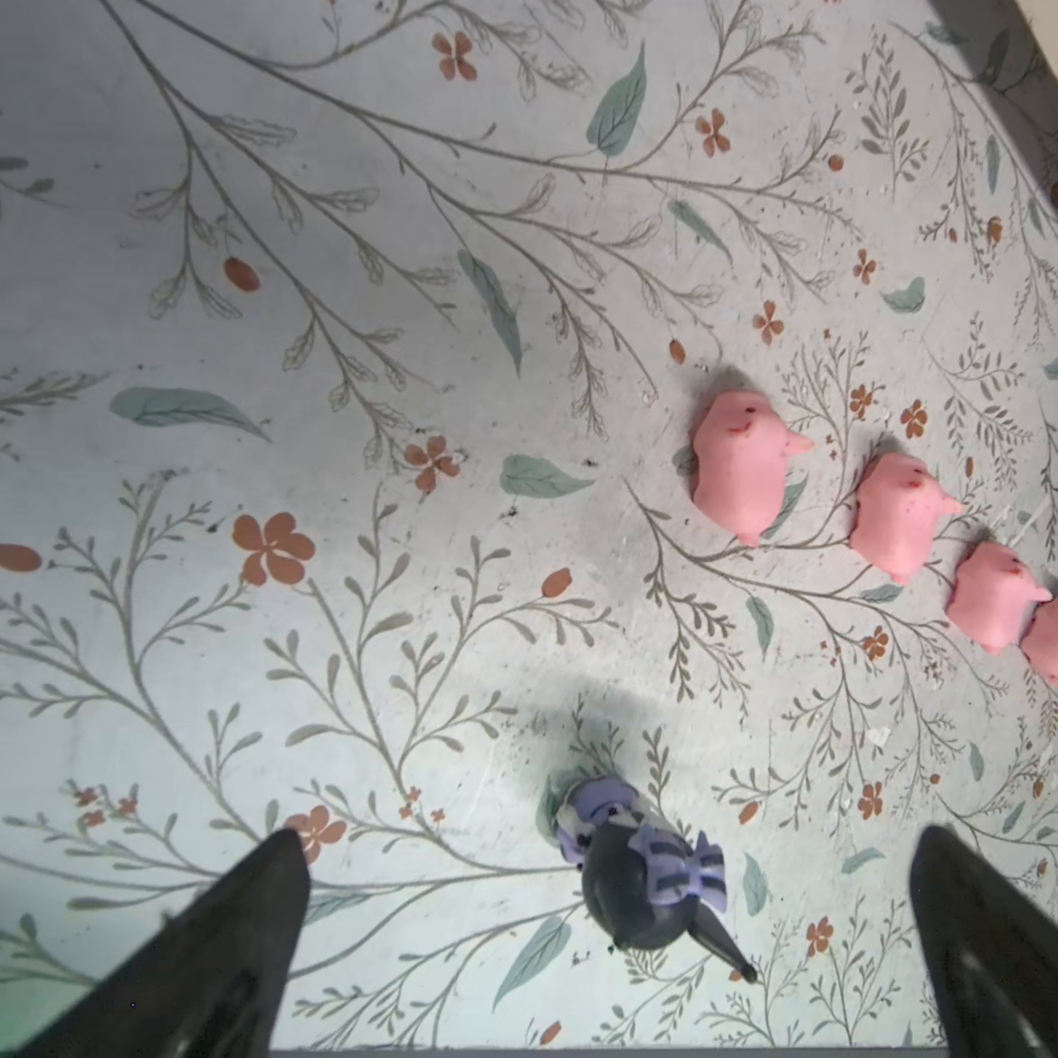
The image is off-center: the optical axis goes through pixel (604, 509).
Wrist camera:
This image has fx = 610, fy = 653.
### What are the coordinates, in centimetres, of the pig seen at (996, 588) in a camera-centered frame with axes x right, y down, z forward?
(18.0, 3.2, 28.2)

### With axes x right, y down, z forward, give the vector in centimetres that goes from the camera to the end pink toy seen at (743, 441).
(4.4, -2.2, 19.7)

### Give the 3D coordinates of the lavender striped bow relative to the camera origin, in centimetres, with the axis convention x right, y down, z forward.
(2.3, 9.4, 17.2)

